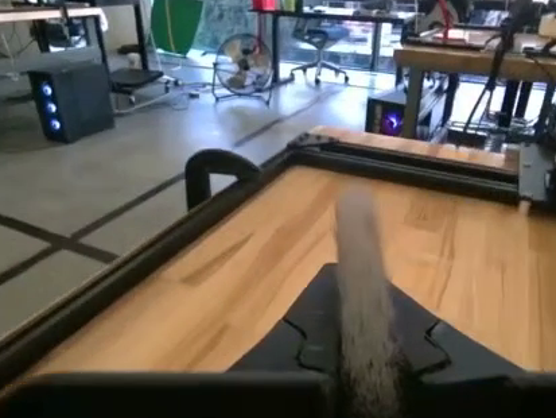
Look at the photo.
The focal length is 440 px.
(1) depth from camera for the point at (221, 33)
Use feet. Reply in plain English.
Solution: It's 15.1 feet away.
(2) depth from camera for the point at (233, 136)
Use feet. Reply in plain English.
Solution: It's 10.7 feet away.
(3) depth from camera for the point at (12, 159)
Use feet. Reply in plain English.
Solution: It's 9.6 feet away.
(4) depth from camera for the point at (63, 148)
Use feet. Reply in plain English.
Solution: It's 10.2 feet away.
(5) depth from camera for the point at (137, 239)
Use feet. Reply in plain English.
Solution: It's 6.7 feet away.
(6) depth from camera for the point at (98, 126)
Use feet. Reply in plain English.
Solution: It's 11.1 feet away.
